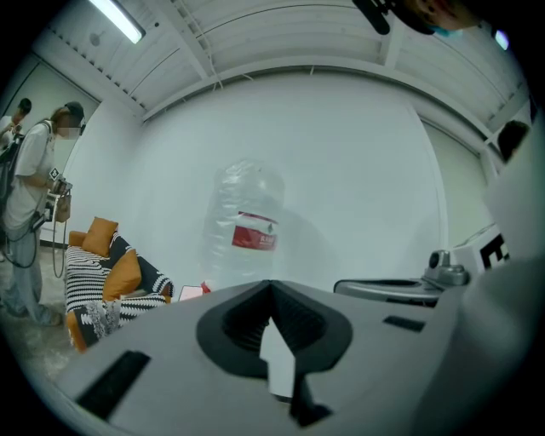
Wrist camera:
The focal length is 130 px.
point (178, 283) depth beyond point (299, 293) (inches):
24.3
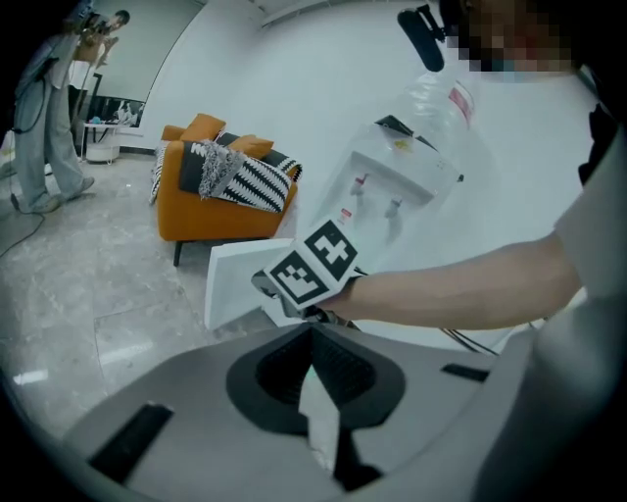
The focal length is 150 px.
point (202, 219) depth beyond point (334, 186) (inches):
4.9
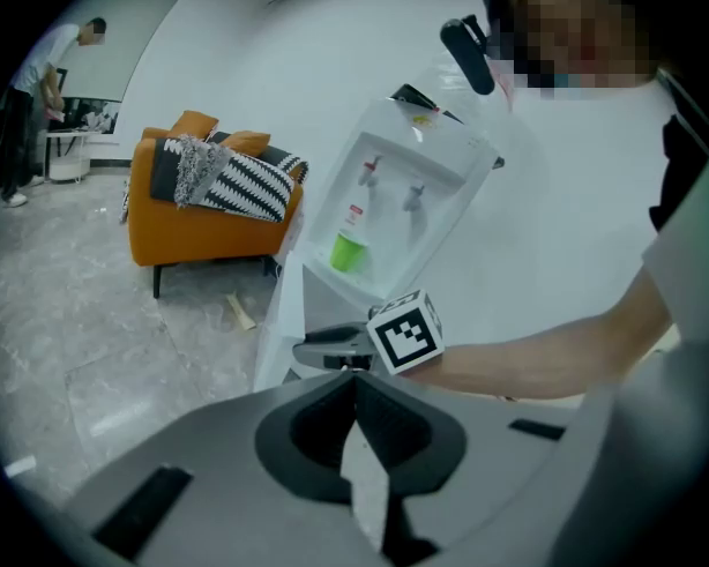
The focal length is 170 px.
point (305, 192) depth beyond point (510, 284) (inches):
11.7
